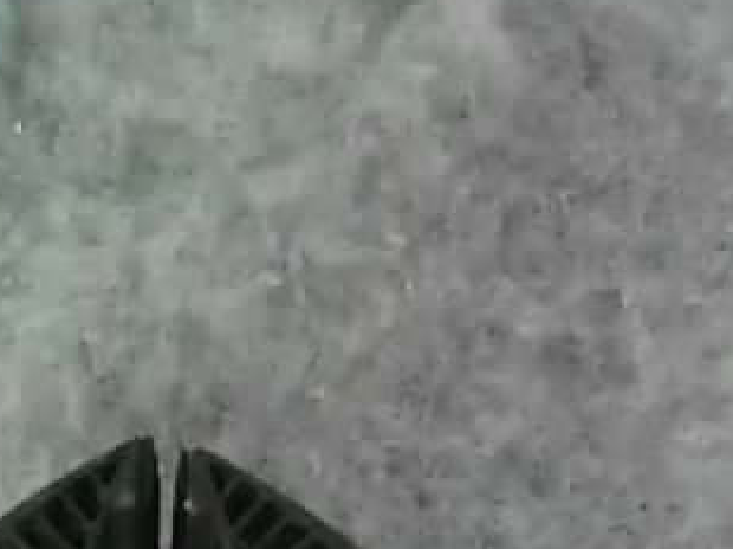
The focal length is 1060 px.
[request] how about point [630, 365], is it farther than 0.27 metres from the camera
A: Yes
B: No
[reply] B
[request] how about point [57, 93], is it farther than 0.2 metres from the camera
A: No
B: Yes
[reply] A
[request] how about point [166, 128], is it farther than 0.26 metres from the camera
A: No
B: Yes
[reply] A
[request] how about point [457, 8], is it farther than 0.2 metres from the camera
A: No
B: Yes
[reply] A
